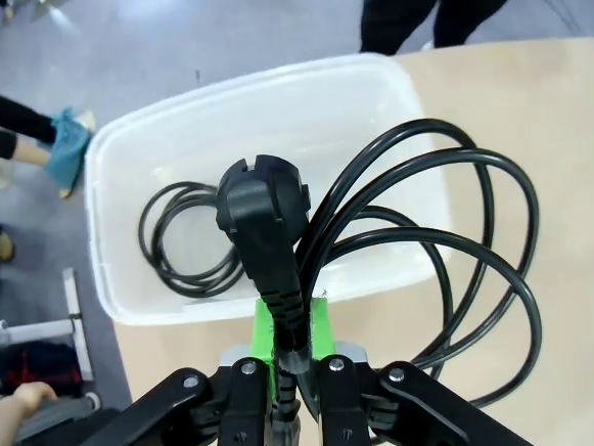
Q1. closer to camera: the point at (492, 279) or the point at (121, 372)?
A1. the point at (492, 279)

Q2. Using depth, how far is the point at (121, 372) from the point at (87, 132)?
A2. 108 cm

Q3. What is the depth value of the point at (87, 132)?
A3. 149 cm

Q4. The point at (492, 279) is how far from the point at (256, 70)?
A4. 134 cm

